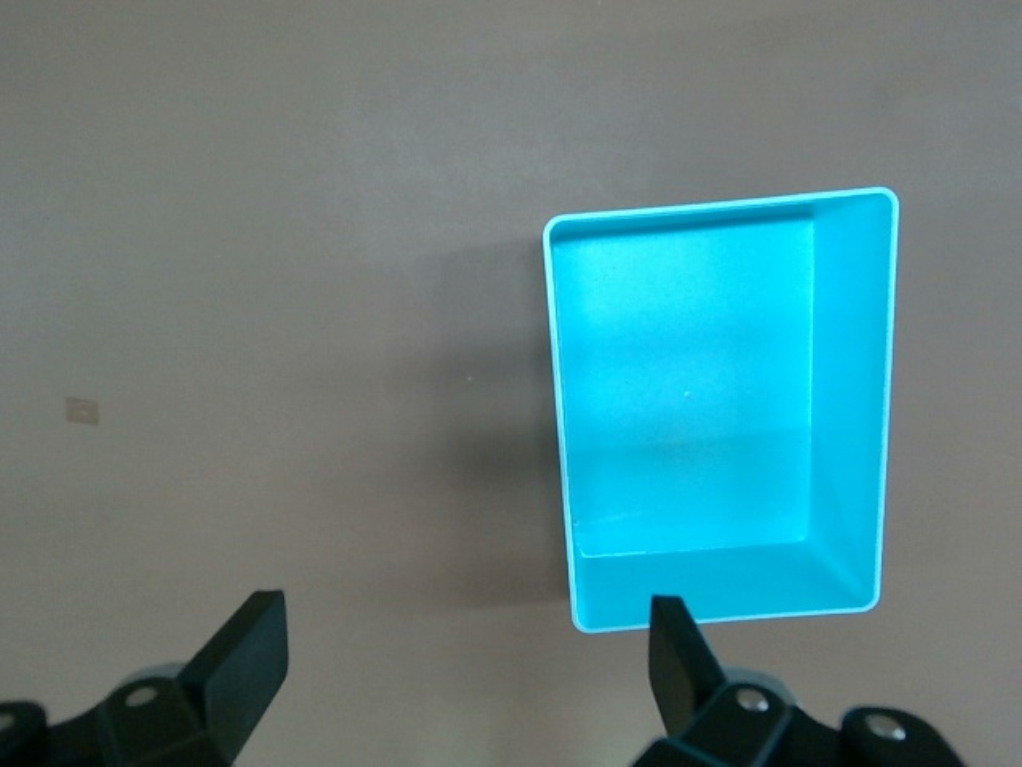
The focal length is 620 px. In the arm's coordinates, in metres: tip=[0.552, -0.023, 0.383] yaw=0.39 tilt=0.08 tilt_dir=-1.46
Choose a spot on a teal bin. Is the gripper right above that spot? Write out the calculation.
Teal bin: pixel (722, 331)
Spot straight below the gripper: (507, 371)
Error right in the image ≈ 0.187 m
Error up in the image ≈ 0.034 m
Image right, in the arm's axes = (cos(yaw), sin(yaw)) = (cos(0.39), sin(0.39)) = (0.925, 0.380)
Image up, in the arm's axes = (-sin(yaw), cos(yaw)) = (-0.380, 0.925)
Move = error right × image right + error up × image up = 0.187 × (0.925, 0.380) + 0.034 × (-0.380, 0.925) = (0.160, 0.103) m
Target = tip + move = (0.552, -0.023) + (0.160, 0.103) = (0.712, 0.080) m
Distance to move = √(0.160² + 0.103²) = 0.190 m
Lined up (within 0.02 m)? 0.190 ≥ 0.02, so no
